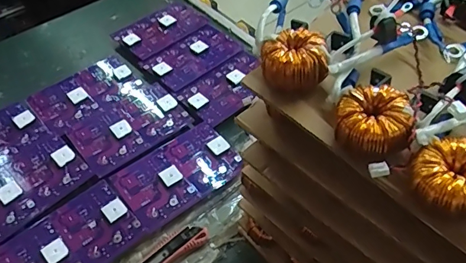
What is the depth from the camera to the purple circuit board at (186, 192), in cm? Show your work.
Edge pixels: (135, 216), (234, 149)
True span across the line of sight: about 20.1 cm
Span in pixels = sqrt((234 - 135)^2 + (216 - 149)^2) = 120 px
Focal length: about 420 px
Depth = focal length * true span / span in pixels = 420 * 20.1 / 120 = 70.3 cm
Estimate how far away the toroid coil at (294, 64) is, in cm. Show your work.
Edge pixels: (260, 59), (329, 59)
True span across the line of sight: about 6.5 cm
Span in pixels = 329 - 260 = 69 px
Depth = focal length * true span / span in pixels = 420 * 6.5 / 69 = 39.6 cm
